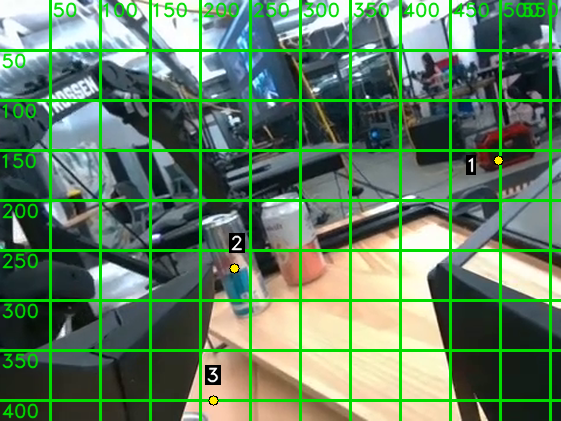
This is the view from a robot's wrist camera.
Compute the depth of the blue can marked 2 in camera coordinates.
Approximately 19.0 inches
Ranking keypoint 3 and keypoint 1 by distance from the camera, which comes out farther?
Keypoint 1
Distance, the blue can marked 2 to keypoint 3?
Approximately 6.0 inches
